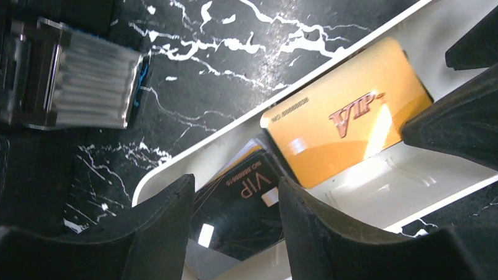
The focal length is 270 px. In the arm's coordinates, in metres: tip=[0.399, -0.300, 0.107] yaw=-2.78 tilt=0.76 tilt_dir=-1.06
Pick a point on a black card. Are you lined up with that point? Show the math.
Black card: at (231, 209)
Spot straight below the gripper: (238, 176)
Offset right in the image ≈ -0.005 m
Offset up in the image ≈ -0.022 m
Image right, in the arm's axes = (cos(yaw), sin(yaw)) = (cos(-2.78), sin(-2.78)) = (-0.935, -0.354)
Image up, in the arm's axes = (-sin(yaw), cos(yaw)) = (0.354, -0.935)
Move = offset right · image right + offset up · image up = -0.005 · (-0.935, -0.354) + (-0.022) · (0.354, -0.935) = (-0.003, 0.022) m
New position = tip + move = (0.399, -0.300) + (-0.003, 0.022) = (0.396, -0.278) m
Distance to move = √((-0.003)² + 0.022²) = 0.022 m
Lined up (within 0.02 m)? 0.022 ≥ 0.02, so no
